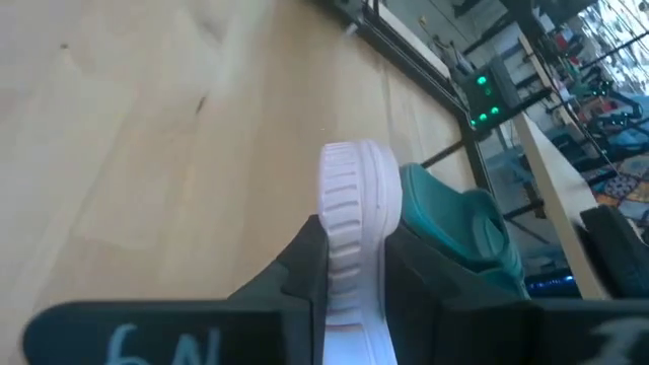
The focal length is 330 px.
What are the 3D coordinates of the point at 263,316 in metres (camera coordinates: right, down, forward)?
(-0.006, 0.014, 0.035)

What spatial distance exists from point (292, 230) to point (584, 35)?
15.157 feet

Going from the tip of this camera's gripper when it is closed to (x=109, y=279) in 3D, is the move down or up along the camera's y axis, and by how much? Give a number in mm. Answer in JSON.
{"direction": "down", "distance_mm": 31}

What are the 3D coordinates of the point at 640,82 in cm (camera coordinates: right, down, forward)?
(326.6, -102.6, 336.0)

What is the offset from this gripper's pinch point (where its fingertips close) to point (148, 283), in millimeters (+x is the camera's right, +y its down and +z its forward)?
(-106, 37, 70)

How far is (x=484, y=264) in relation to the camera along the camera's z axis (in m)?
0.39

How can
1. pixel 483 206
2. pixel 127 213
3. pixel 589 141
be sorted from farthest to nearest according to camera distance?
pixel 589 141, pixel 483 206, pixel 127 213

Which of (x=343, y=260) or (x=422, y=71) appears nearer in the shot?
(x=343, y=260)

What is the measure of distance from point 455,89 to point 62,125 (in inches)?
26.24

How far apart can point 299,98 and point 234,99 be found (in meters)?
0.08

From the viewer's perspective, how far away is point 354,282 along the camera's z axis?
0.09 metres

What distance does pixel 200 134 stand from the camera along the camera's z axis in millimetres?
245

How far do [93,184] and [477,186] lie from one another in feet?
1.87

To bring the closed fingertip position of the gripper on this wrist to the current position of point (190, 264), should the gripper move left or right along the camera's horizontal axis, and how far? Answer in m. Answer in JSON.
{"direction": "left", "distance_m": 0.091}

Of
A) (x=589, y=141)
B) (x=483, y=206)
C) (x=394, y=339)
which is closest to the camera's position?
(x=394, y=339)

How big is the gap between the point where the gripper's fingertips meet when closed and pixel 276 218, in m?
0.16

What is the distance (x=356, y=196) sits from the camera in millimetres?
95

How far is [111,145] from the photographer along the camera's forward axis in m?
0.20

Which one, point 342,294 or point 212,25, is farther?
point 212,25

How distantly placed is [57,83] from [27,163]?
0.06m

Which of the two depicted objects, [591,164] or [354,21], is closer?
[354,21]

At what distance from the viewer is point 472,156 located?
24.55 inches

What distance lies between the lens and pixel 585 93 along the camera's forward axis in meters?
3.50

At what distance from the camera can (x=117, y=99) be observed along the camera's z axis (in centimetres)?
21.3

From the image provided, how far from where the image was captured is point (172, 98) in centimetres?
24.2

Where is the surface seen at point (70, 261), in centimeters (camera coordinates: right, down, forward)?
(-12.5, 3.9, 16.1)

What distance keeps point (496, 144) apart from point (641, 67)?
1560mm
